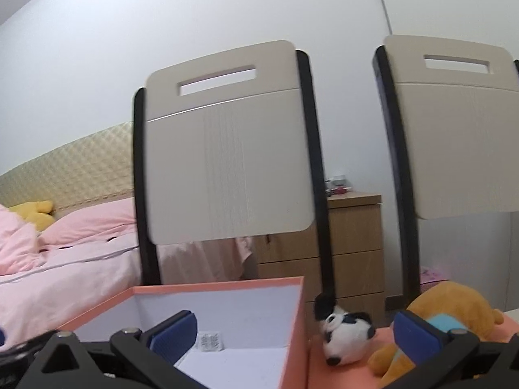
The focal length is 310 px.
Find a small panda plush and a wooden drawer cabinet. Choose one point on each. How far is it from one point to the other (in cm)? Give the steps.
Small panda plush: at (346, 334), depth ≈ 31.2 cm
Wooden drawer cabinet: at (344, 247), depth ≈ 89.9 cm
Gap across the image ≈ 12.2 cm
Depth gap = 89.9 − 31.2 = 58.7 cm
Distance = √(gap across the image² + depth gap²) = √(12.2² + 58.7²) = 60.0 cm
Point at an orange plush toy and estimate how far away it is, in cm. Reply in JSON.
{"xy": [453, 304], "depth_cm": 28.7}
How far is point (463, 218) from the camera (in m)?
0.866
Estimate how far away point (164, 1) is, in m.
1.137
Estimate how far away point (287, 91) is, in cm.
44.6
